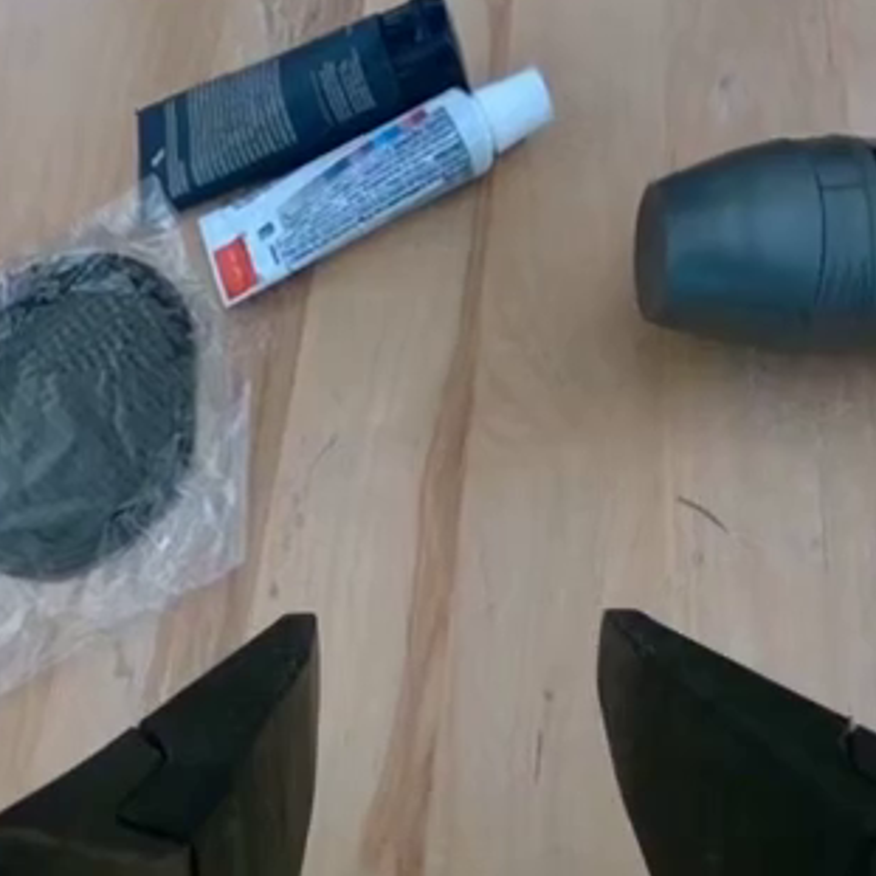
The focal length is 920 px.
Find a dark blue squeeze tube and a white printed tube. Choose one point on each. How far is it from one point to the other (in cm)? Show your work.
Dark blue squeeze tube: pixel (285, 108), depth: about 25.5 cm
White printed tube: pixel (435, 147), depth: about 24.0 cm
Difference across the image: about 4.4 cm
Depth difference = 25.5 - 24.0 = 1.5 cm
Straight-line distance = sqrt(difference across the image^2 + depth difference^2) = sqrt(4.4^2 + 1.5^2) = 4.6 cm
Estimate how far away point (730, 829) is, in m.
0.07
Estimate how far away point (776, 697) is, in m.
0.08
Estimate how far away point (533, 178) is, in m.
0.25
